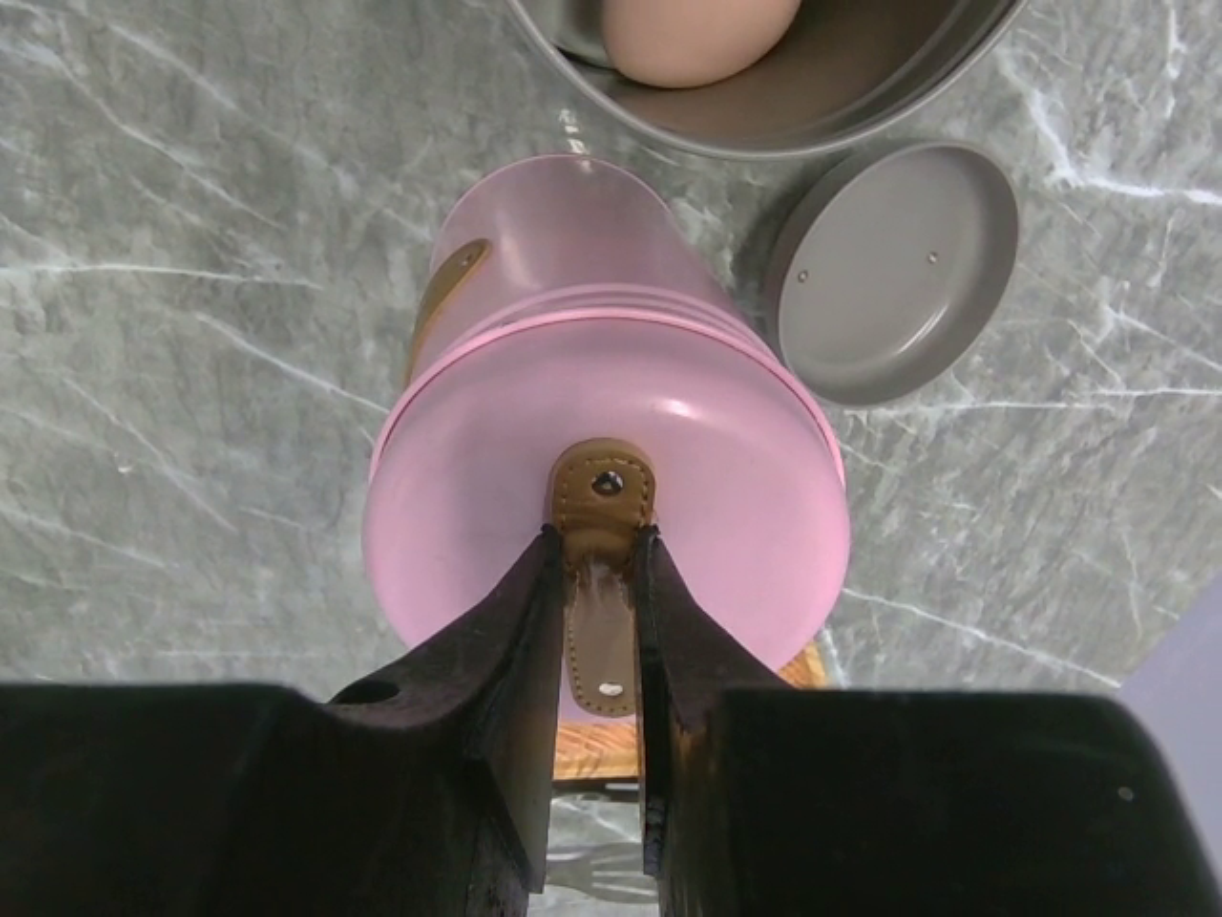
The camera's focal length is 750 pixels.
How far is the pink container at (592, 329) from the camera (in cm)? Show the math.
True span ≈ 8.8 cm
Edge pixels: (403, 395), (826, 421)
Span in pixels = √((826 − 403)² + (421 − 395)²) = 424 px
Distance = focal length × true span / span in pixels = 750 × 8.8 / 424 = 15.6 cm
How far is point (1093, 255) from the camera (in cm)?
34.0
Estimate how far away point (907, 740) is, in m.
0.03
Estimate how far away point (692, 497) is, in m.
0.15
